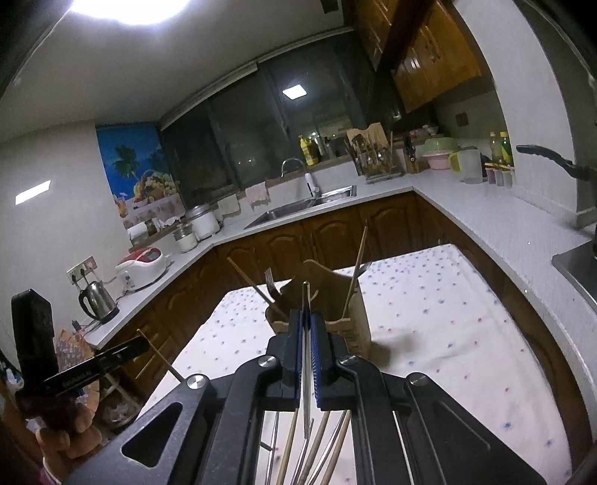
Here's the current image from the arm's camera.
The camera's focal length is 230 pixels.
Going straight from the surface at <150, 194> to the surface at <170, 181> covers 0.36 m.
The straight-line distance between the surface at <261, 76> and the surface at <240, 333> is 2.19 m.
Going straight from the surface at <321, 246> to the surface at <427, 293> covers 1.03 m.
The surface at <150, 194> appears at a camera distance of 1.83 m.
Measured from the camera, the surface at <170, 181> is 2.11 m away.
